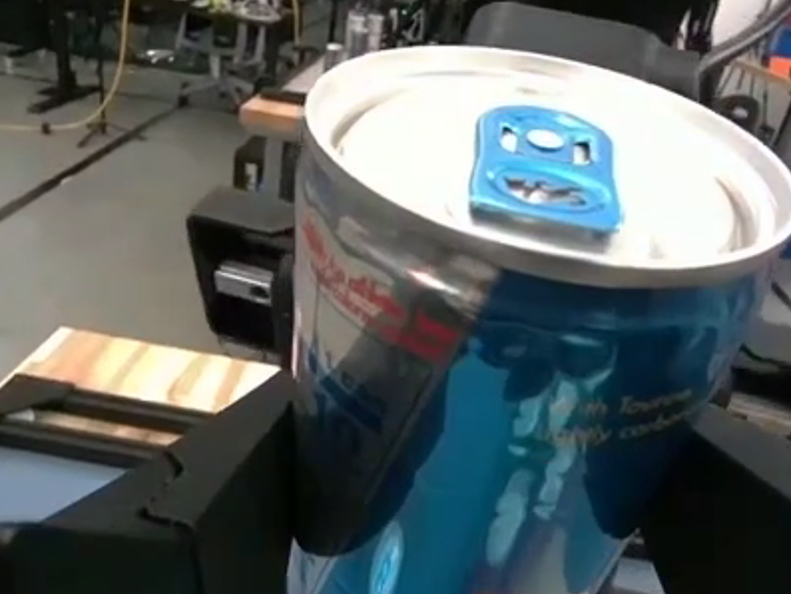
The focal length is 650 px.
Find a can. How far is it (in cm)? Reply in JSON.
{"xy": [544, 218], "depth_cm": 6.0}
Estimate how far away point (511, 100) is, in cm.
8.3
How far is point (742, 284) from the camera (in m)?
0.061
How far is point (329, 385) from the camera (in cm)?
7.3
